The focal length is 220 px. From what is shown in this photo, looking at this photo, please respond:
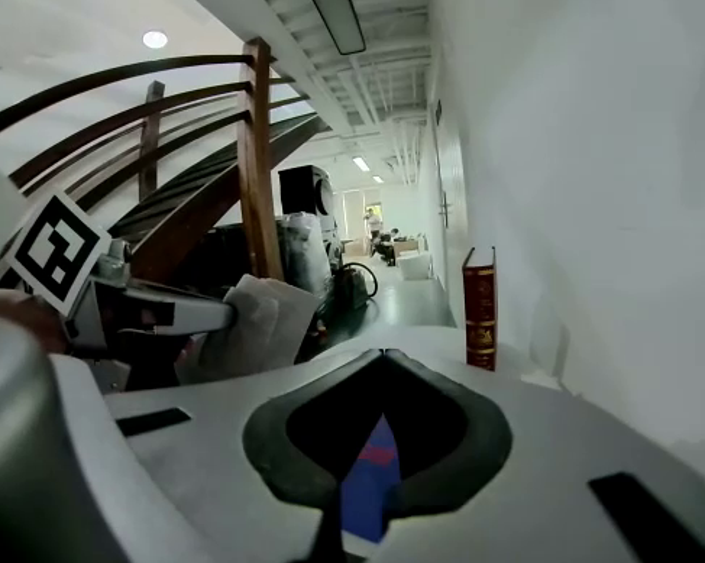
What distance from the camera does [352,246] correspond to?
4.115 metres

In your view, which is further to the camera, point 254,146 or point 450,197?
point 450,197

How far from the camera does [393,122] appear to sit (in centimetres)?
228.1

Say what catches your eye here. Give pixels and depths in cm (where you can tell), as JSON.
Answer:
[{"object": "blue book", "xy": [368, 488]}, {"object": "wooden stair post", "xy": [261, 168], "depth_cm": 120.5}]

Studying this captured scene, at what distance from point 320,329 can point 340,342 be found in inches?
8.07

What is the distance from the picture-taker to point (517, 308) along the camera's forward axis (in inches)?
21.54

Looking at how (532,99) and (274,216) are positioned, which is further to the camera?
(274,216)

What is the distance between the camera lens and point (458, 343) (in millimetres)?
472

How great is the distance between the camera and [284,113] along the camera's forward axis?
223.5 cm

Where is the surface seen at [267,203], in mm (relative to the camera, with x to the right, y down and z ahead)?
(-541, -469, 1289)

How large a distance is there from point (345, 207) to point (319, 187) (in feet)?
5.029

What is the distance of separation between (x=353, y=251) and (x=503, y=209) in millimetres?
3614

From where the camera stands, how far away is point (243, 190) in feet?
4.012

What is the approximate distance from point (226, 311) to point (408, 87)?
2.654 metres

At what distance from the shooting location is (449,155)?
1.207 m

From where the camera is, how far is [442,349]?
1.534 feet

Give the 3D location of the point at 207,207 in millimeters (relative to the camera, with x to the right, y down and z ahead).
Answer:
(-783, -364, 1048)
